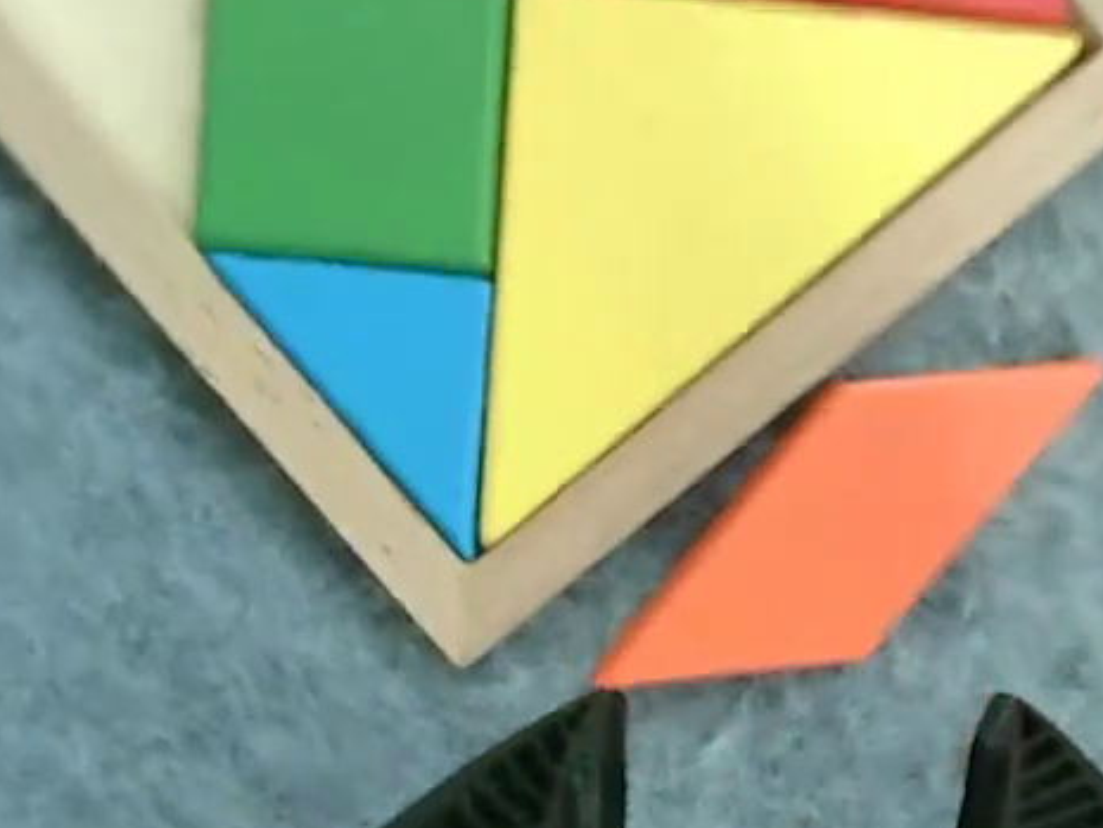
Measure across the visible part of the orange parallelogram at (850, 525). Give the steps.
Physical size ≈ 2.6 cm
Endpoints: (769, 456), (926, 590)
Size in pixels = √((926 - 769)² + (590 - 456)²) = 206 px
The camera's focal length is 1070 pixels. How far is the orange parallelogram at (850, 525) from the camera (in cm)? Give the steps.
Distance = focal length × physical size / size in pixels = 1070 × 2.6 / 206 = 13.5 cm
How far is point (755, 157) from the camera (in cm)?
12.7
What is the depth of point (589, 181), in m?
0.126
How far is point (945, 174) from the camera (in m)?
0.129
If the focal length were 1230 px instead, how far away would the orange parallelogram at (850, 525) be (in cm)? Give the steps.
Distance = focal length × physical size / size in pixels = 1230 × 2.6 / 206 = 15.5 cm
